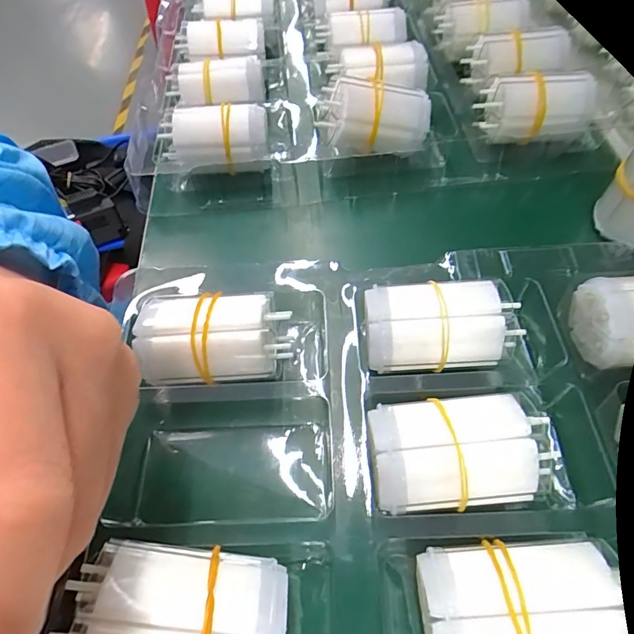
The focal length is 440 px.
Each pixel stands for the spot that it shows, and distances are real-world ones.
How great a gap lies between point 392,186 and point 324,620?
0.227m

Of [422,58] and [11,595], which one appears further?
[422,58]

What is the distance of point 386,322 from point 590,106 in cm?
20.4

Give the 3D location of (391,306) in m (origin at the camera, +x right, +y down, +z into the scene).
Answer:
(0.032, -0.004, 0.184)

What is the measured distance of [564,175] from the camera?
27.0 centimetres

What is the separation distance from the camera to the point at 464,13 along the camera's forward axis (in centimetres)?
32.1

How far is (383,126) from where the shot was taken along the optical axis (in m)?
0.259

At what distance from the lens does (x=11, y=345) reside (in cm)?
9.3

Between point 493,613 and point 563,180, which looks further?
point 563,180

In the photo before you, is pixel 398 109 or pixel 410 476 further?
pixel 398 109

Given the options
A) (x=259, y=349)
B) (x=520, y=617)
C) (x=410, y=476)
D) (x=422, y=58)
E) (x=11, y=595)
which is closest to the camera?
(x=11, y=595)

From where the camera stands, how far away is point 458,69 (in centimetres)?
31.9

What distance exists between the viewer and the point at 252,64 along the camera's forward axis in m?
0.287

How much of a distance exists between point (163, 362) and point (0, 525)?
0.107m

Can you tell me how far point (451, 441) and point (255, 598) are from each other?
80 millimetres

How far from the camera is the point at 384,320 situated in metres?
0.180

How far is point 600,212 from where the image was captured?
9.50 inches

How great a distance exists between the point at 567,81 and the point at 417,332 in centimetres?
19.6

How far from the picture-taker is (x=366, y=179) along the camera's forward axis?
0.277 meters

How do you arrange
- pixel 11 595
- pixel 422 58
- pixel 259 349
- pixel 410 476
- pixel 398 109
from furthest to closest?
pixel 422 58 > pixel 398 109 > pixel 259 349 > pixel 410 476 > pixel 11 595

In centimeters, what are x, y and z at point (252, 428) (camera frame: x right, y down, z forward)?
(-2.9, 5.0, 19.6)

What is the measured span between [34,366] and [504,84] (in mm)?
283

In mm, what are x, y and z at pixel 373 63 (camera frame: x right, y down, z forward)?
(36, -165, 283)
